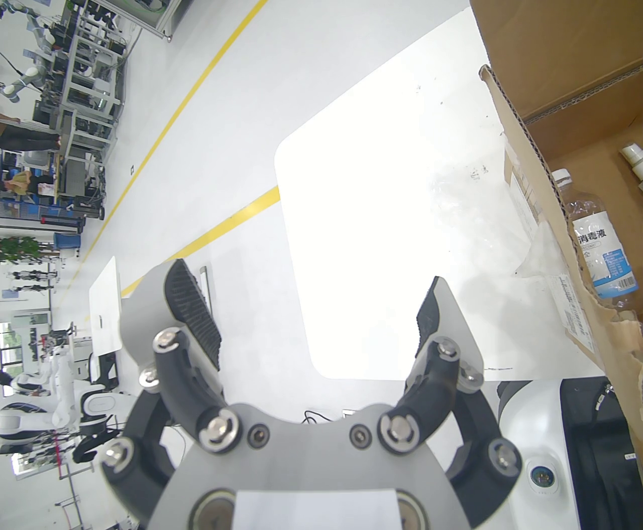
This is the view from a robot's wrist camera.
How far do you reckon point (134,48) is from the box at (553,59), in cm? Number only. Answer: 515.6
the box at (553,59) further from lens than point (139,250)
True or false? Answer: False
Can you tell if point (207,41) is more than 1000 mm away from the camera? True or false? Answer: True
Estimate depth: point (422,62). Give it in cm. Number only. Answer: 40.2
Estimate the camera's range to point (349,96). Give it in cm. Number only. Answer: 49.0
